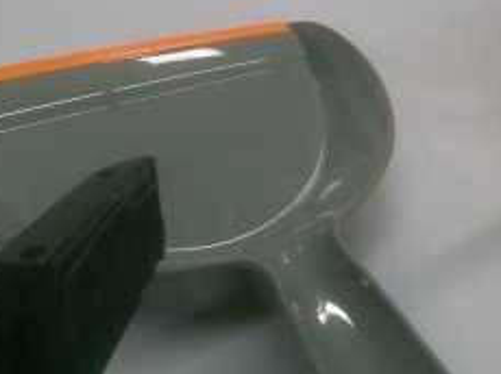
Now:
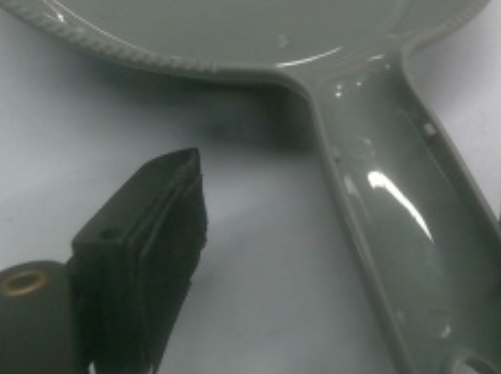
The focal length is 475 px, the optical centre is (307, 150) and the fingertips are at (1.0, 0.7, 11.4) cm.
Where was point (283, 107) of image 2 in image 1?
[240, 279]
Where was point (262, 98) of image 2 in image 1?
[221, 274]
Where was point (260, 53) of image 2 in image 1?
[215, 234]
